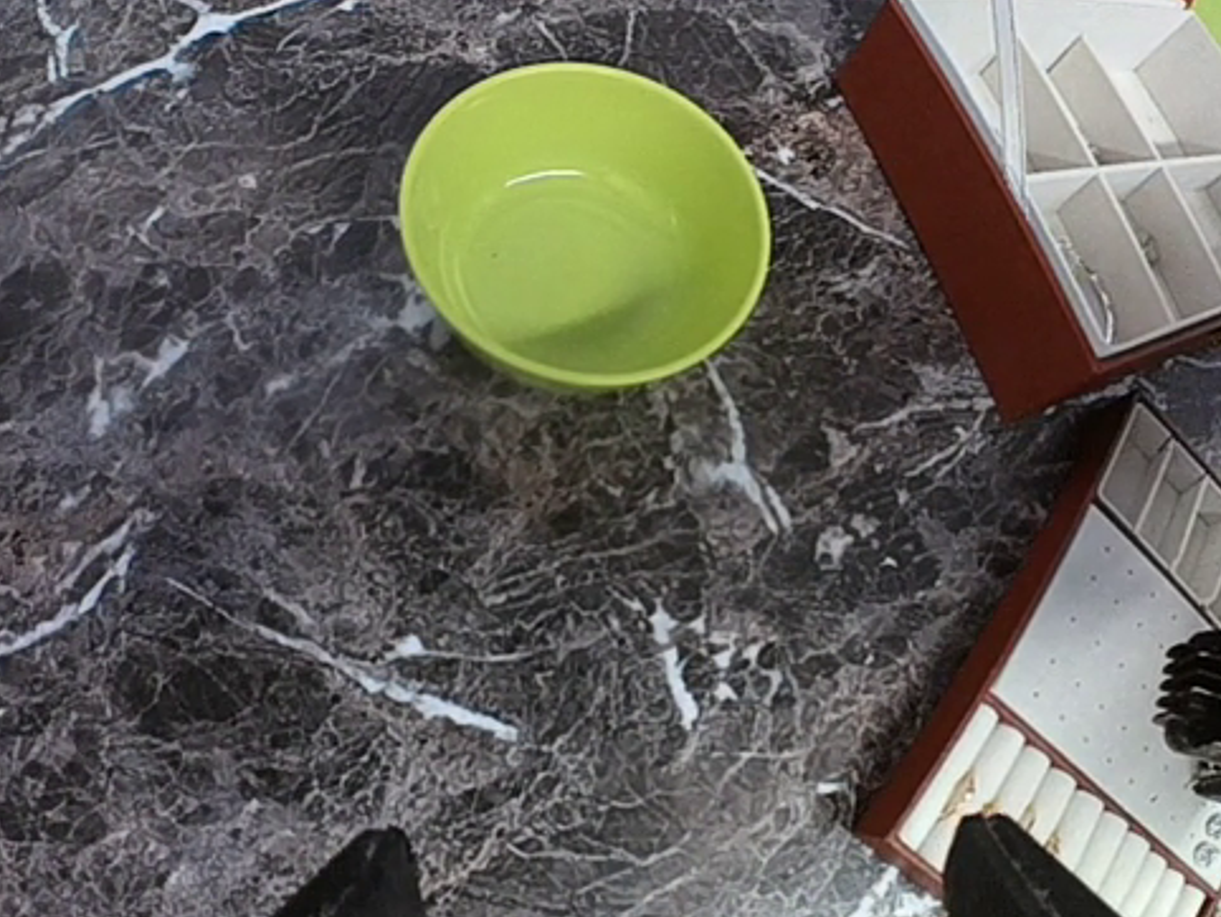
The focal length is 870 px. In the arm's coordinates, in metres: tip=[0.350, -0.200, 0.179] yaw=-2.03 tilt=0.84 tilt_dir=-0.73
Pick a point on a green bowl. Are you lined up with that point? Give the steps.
Green bowl: at (583, 219)
Going straight down, the gripper lands at: (526, 791)
Gap right in the image ≈ 0.010 m
Gap up in the image ≈ 0.187 m
Image right, in the arm's axes = (cos(yaw), sin(yaw)) = (cos(-2.03), sin(-2.03)) = (-0.443, -0.896)
Image up, in the arm's axes = (-sin(yaw), cos(yaw)) = (0.896, -0.443)
Move = gap right × image right + gap up × image up = 0.010 × (-0.443, -0.896) + 0.187 × (0.896, -0.443) = (0.163, -0.092) m
Goal = tip + move = (0.350, -0.200) + (0.163, -0.092) = (0.513, -0.292) m
Distance to move = √(0.163² + (-0.092)²) = 0.187 m
Lined up (within 0.02 m)? 0.187 ≥ 0.02, so no
